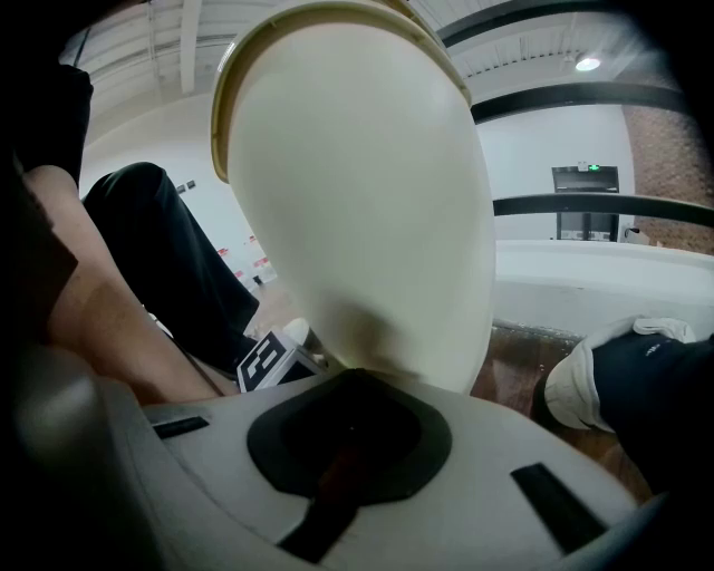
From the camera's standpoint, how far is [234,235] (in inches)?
76.47

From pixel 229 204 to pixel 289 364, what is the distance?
2.682 m

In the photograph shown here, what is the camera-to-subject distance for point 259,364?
134 mm

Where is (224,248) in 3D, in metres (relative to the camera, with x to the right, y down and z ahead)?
(-1.729, -0.470, 1.879)

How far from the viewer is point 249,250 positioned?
204.0 centimetres

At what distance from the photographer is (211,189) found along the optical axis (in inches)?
66.92

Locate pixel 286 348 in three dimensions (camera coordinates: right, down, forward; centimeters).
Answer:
(-5.9, 5.5, 13.3)

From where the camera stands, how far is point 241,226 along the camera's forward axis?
198.1 centimetres

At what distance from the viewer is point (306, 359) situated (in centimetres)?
13.2

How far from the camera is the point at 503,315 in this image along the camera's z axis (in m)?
0.330

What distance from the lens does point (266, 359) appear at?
0.442ft

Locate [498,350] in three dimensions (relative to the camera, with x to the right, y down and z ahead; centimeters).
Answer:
(32.6, 15.4, 30.5)

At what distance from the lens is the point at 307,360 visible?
0.436 feet
